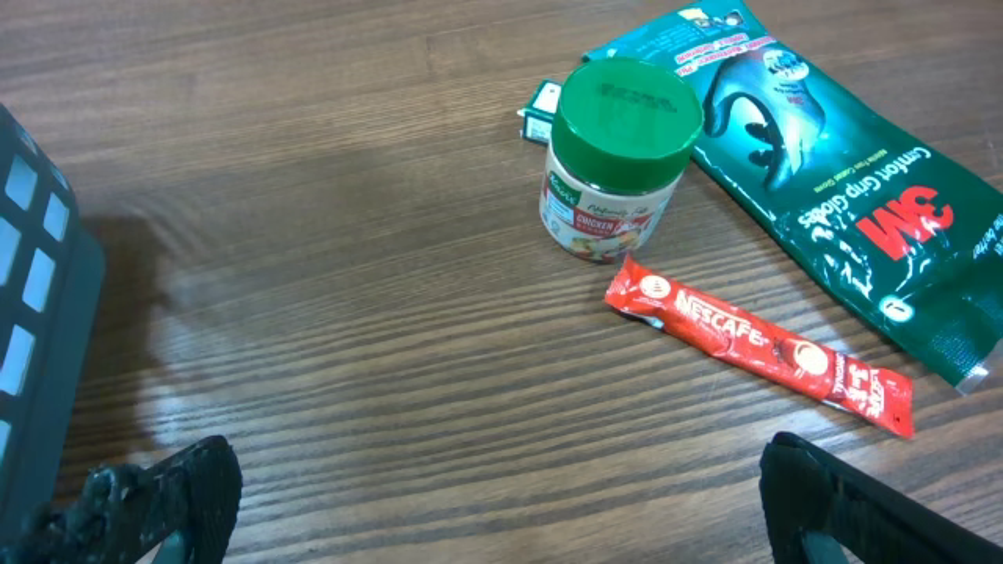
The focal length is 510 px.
> To bring the green packet to the lid, should the robot move it toward the left or the right side of the image?
left
> From what you can see on screen, is the small box @ [538, 112] up or down from the green packet?
up
> Vertically in the image, from the lid to the green packet: up or down?
down
> Can you tell me if the lid is too wide for a gripper that opens to 50 mm? Answer yes or no.
yes
> When the small box @ [538, 112] is moved to the green packet, does it go right or left in the photo?
right
